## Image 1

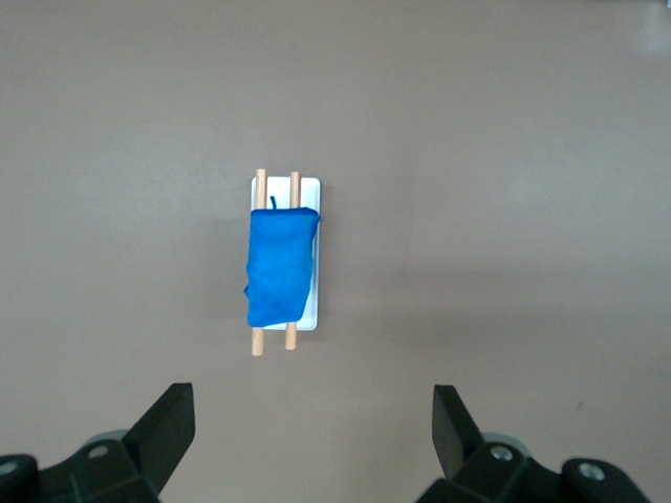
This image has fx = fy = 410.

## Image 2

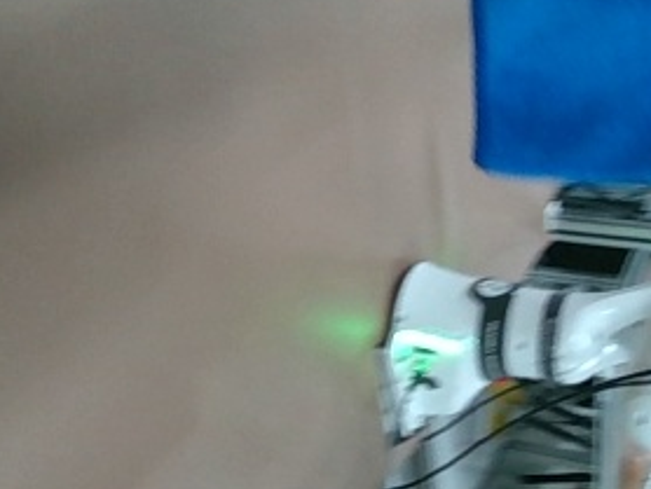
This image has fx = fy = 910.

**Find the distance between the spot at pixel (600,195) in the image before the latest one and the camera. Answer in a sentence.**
Its depth is about 659 mm.

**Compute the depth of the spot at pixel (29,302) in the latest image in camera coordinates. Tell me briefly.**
Looks like 616 mm.

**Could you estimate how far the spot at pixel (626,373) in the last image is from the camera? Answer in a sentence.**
Its depth is about 1066 mm.

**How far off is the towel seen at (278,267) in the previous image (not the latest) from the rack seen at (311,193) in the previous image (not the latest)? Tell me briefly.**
Around 163 mm.

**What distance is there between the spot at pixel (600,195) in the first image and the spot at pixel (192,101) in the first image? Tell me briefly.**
672 mm

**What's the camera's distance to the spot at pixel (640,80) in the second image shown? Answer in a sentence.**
Its depth is about 316 mm.

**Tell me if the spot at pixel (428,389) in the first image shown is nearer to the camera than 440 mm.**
Nope.

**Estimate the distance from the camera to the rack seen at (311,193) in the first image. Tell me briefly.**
Around 632 mm.

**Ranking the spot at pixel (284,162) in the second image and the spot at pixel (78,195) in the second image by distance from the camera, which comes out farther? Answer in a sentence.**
I'd go with the spot at pixel (284,162) in the second image.

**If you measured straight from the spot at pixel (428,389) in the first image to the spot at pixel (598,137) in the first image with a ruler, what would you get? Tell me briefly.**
Looks like 495 mm.

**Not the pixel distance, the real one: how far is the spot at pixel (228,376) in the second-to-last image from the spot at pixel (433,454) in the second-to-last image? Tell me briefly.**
Approximately 367 mm.

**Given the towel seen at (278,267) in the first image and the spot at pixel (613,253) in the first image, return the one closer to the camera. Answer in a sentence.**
The nearer one is the towel seen at (278,267) in the first image.

